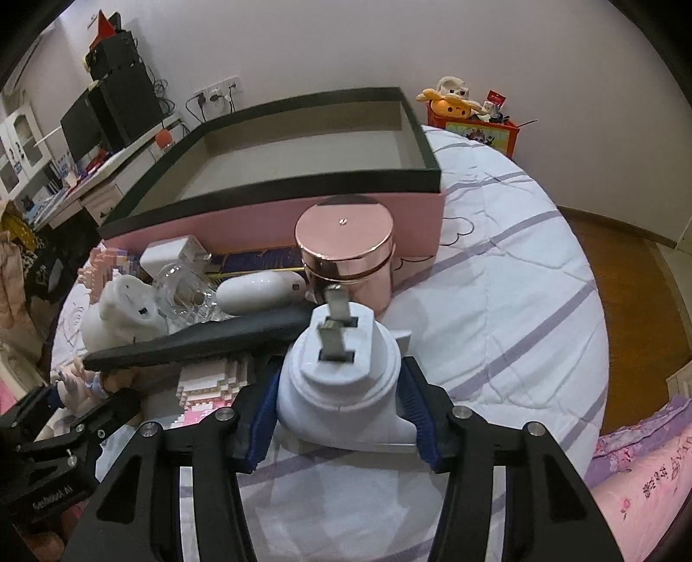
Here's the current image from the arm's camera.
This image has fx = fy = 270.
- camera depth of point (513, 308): 12.7 centimeters
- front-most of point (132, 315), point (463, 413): Point (463, 413)
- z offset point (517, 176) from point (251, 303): 7.5 centimeters
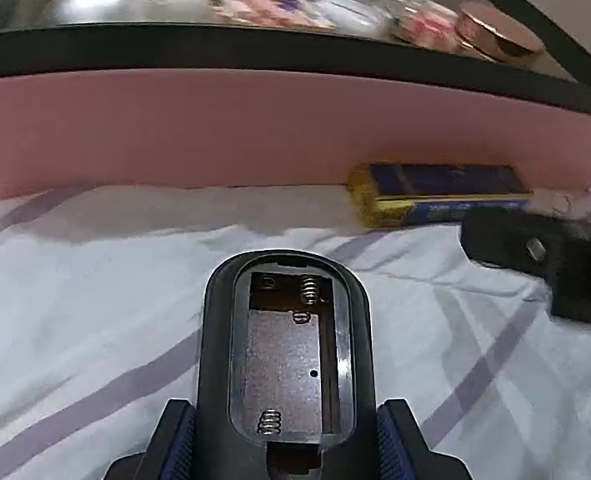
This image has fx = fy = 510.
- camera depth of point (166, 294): 13.9 centimeters
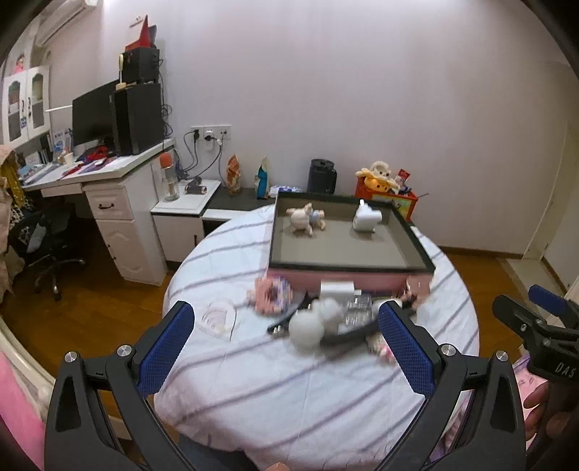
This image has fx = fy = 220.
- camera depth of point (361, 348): 25.8 centimeters
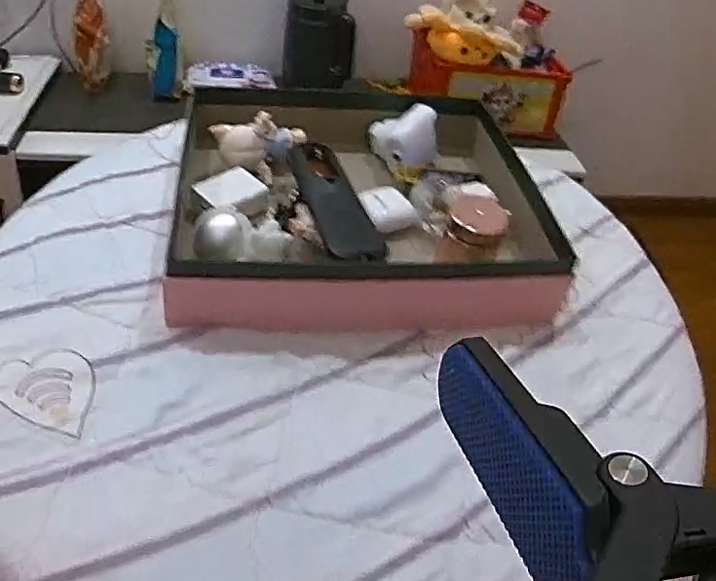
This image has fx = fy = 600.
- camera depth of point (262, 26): 124.3 centimeters
